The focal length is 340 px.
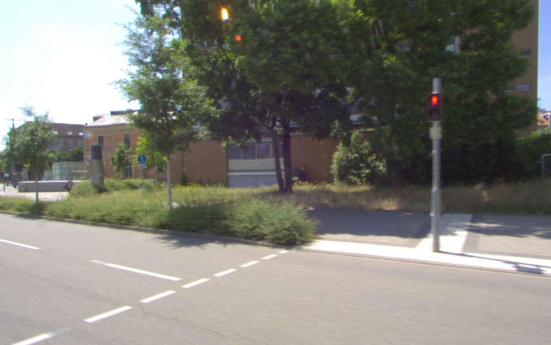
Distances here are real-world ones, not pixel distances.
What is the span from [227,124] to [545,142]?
20.3 m

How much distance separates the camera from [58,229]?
12056mm

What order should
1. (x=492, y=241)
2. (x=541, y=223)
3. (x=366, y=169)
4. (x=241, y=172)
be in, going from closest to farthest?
1. (x=492, y=241)
2. (x=541, y=223)
3. (x=366, y=169)
4. (x=241, y=172)

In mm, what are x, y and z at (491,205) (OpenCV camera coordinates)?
(7841, 1144, 11697)

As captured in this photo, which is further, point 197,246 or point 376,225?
point 376,225

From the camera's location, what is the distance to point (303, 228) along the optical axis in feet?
27.6

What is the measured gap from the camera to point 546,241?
7271mm

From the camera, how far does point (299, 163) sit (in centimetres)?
3001

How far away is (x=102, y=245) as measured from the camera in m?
8.75

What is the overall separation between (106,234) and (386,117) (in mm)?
11010

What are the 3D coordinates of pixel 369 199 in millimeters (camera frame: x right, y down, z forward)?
(4361, 1192, 15317)

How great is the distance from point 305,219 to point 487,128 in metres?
9.66

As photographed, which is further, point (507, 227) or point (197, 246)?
point (507, 227)

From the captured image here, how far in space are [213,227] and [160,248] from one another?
1.68 m

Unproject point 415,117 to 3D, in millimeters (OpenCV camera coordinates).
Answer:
(5482, -2050, 12891)

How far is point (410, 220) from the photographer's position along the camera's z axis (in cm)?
1072

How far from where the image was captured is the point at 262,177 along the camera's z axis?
31.3 metres

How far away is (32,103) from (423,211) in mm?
19791

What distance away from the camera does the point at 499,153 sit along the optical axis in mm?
20538

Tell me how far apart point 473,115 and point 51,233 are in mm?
16358

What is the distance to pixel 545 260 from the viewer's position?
598 cm

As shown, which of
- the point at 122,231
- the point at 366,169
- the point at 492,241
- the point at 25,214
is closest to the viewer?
the point at 492,241

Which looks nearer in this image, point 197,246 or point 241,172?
point 197,246
